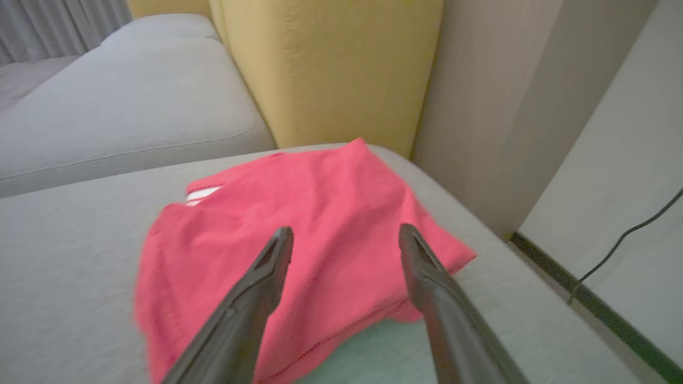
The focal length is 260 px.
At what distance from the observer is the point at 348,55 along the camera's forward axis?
41.8 centimetres

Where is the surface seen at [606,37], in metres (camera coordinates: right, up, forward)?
(0.395, 0.264, 0.367)

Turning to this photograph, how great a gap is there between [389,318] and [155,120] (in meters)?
0.537

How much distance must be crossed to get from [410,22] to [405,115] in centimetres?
15.8

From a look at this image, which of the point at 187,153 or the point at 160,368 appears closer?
the point at 160,368

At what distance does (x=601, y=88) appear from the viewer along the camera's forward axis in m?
0.436

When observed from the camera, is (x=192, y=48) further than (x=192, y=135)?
Yes

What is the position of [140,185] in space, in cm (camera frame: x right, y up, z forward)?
(-23.0, 3.2, 29.6)

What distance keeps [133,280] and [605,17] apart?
63.6 cm

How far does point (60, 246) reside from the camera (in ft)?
0.704

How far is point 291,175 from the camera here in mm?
202

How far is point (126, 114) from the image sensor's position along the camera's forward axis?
483 millimetres

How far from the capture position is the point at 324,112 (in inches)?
18.30

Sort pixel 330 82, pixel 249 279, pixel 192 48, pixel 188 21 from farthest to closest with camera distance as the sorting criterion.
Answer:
pixel 188 21 → pixel 192 48 → pixel 330 82 → pixel 249 279

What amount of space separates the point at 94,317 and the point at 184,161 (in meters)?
0.345

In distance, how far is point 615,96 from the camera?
1.493ft

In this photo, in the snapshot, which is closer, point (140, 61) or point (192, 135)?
point (192, 135)

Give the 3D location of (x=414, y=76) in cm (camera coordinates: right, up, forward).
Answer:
(13.4, 25.3, 48.2)

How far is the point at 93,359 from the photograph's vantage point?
0.152m

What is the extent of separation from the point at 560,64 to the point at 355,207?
0.417m

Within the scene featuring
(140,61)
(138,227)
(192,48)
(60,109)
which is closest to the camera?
(138,227)

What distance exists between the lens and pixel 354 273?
0.531 ft

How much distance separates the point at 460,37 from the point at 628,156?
380 millimetres
